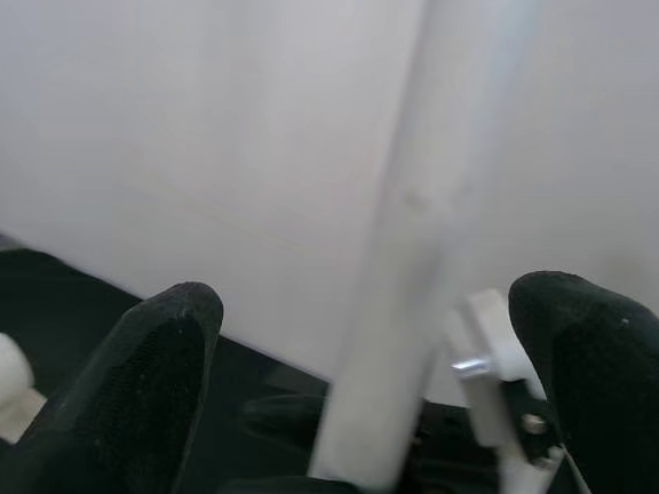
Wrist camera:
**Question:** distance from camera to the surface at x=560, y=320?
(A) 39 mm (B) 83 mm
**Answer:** (B)

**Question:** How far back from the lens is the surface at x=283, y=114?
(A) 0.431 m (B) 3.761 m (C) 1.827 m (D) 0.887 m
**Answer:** (A)

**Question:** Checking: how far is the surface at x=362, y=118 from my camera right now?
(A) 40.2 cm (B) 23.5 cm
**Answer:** (A)

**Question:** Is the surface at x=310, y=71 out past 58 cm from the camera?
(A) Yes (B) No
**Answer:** (B)

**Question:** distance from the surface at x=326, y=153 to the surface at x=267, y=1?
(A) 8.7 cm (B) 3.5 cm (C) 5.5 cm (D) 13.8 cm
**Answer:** (D)

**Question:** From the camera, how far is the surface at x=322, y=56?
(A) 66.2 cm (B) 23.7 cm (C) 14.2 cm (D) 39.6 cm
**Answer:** (D)

